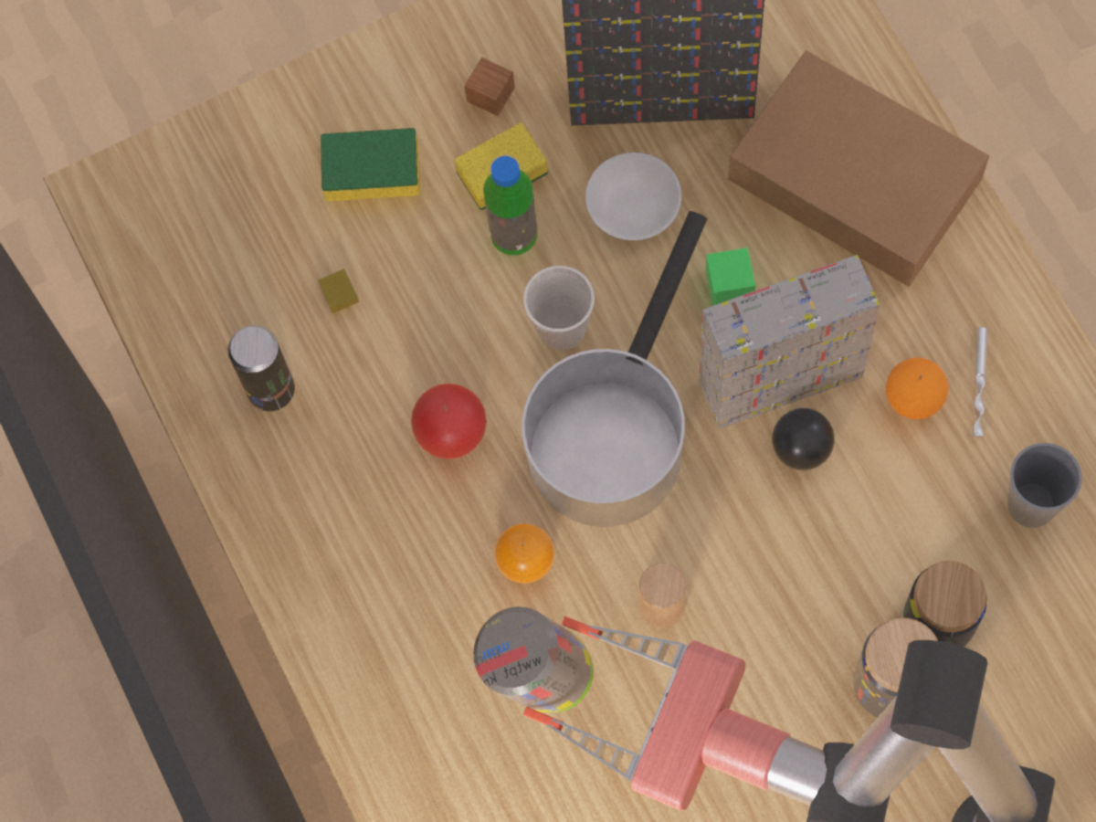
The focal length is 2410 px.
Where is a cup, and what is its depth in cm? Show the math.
Location: (559, 306)
Opposite edges: (545, 343), (568, 266)
Apparent span = √((568 − 545)² + (343 − 266)²) = 80 px
True span ≈ 8.6 cm
Distance = focal length × true span ÷ apparent span = 2410 × 8.6 ÷ 80 = 259.1 cm
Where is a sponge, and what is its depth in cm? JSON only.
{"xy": [499, 145], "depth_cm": 268.8}
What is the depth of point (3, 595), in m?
3.33
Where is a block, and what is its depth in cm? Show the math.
Location: (490, 86)
Opposite edges: (479, 107), (499, 66)
Apparent span = √((499 − 479)² + (107 − 66)²) = 46 px
True span ≈ 5.3 cm
Distance = focal length × true span ÷ apparent span = 2410 × 5.3 ÷ 46 = 277.7 cm
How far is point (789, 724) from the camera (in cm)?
249.4
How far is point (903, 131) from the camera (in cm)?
264.1
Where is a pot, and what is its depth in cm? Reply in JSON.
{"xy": [611, 418], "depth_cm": 260.8}
